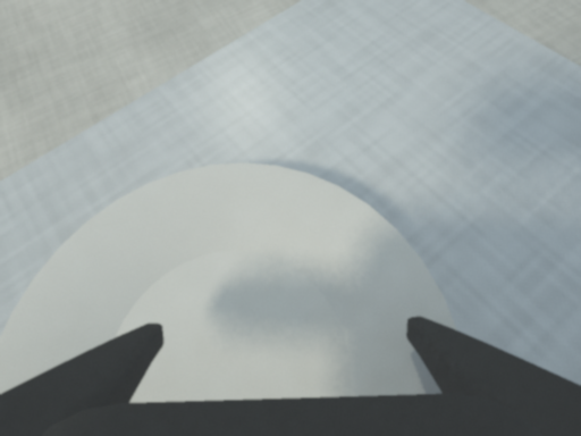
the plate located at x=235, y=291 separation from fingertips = 31 mm
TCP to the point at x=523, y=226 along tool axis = 33 mm
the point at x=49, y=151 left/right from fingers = 116 mm to the left
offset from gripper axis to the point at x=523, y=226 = 94 mm to the right / 25 mm up
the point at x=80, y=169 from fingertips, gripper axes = 97 mm to the left / 45 mm up / 70 mm forward
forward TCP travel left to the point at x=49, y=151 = 79 mm
